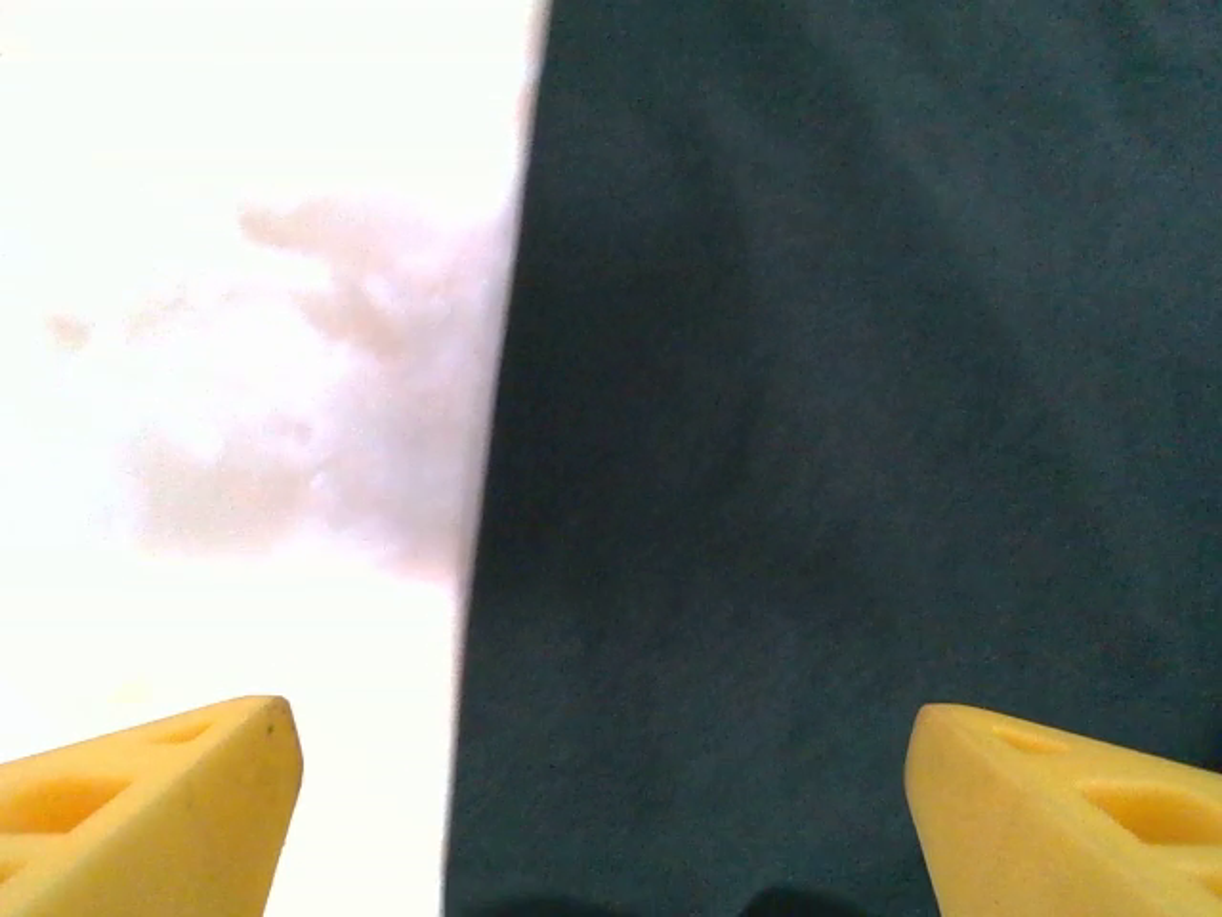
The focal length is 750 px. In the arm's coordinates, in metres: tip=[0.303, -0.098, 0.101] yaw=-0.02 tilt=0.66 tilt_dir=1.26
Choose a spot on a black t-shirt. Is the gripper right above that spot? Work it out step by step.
Black t-shirt: at (860, 411)
Spot straight below the gripper: (521, 670)
Gap right in the image: about 0.090 m
Gap up in the image: about 0.068 m
Image right, in the arm's axes = (cos(yaw), sin(yaw)) = (cos(-0.02), sin(-0.02)) = (1.000, -0.020)
Image up, in the arm's axes = (-sin(yaw), cos(yaw)) = (0.020, 1.000)
Move = gap right * image right + gap up * image up = 0.090 * (1.000, -0.020) + 0.068 * (0.020, 1.000) = (0.091, 0.066) m
Target = tip + move = (0.303, -0.098) + (0.091, 0.066) = (0.394, -0.032) m
Distance to move = sqrt(0.091^2 + 0.066^2) = 0.112 m
Lined up (within 0.02 m)? 0.112 >= 0.02, so no
